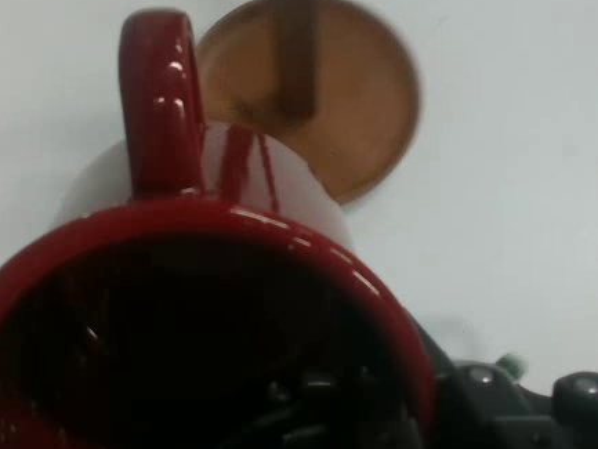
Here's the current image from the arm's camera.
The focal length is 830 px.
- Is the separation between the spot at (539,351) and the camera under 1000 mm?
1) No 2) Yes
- 2
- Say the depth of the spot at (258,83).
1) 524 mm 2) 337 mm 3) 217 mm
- 1
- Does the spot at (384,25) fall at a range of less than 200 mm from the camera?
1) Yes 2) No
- 2
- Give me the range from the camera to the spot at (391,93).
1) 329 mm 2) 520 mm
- 2
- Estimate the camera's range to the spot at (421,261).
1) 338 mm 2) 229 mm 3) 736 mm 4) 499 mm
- 4
